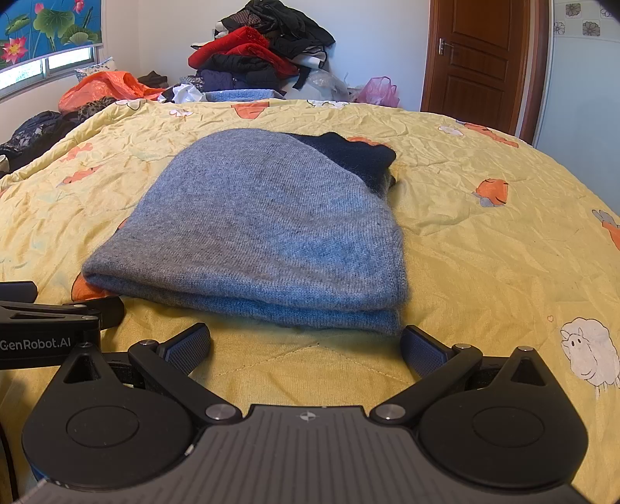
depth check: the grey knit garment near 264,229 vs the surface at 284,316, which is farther the grey knit garment near 264,229
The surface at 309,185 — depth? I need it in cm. 21 centimeters
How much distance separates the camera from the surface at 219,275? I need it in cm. 14 centimeters
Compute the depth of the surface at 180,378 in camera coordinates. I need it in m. 0.07 meters
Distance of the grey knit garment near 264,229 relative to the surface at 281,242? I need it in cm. 2 centimeters
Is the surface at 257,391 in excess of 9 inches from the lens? no
